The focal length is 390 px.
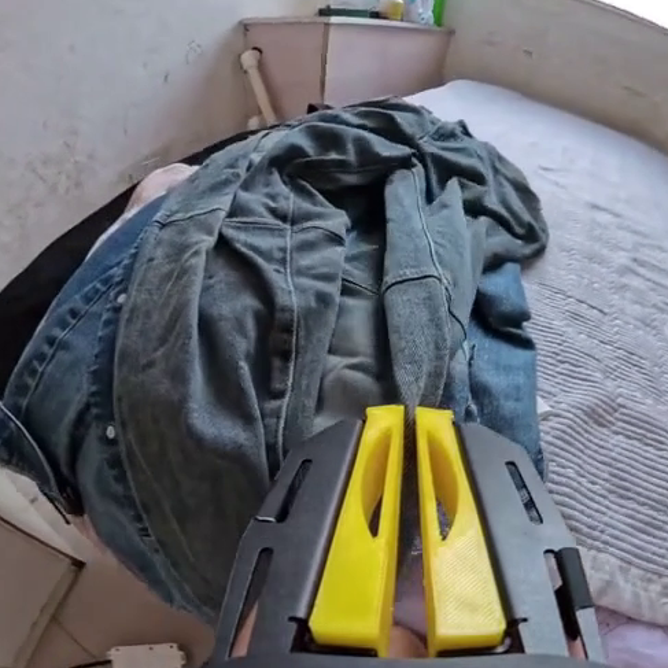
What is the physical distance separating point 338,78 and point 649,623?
1.630m

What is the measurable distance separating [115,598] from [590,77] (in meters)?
2.812

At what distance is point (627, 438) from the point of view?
32.5 centimetres

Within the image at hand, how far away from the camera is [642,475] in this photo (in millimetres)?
289

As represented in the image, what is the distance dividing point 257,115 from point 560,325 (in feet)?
4.643

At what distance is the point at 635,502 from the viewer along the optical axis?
10.70 inches

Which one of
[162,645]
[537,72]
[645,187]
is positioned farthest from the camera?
[537,72]

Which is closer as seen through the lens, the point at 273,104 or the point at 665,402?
the point at 665,402

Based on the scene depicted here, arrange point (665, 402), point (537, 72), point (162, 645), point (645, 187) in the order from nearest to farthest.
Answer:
1. point (665, 402)
2. point (162, 645)
3. point (645, 187)
4. point (537, 72)

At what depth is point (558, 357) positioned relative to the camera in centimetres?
40.9

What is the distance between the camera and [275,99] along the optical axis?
1.342 metres

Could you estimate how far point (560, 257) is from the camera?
0.588 metres

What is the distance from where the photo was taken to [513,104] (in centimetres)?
151.3

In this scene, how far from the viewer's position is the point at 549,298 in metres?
0.497

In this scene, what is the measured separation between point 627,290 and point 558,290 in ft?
0.529

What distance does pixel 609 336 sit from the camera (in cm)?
44.3

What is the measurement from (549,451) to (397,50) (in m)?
1.834

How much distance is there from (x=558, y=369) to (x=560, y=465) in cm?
13.3

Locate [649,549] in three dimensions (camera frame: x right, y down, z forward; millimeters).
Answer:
(288, 195, 238)

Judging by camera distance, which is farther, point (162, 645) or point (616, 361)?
point (162, 645)

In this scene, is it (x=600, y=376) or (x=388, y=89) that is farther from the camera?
(x=388, y=89)

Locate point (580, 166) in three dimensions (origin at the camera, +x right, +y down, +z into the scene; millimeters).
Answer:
(731, -557, 994)

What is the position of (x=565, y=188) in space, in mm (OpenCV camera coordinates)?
(560, -391, 832)
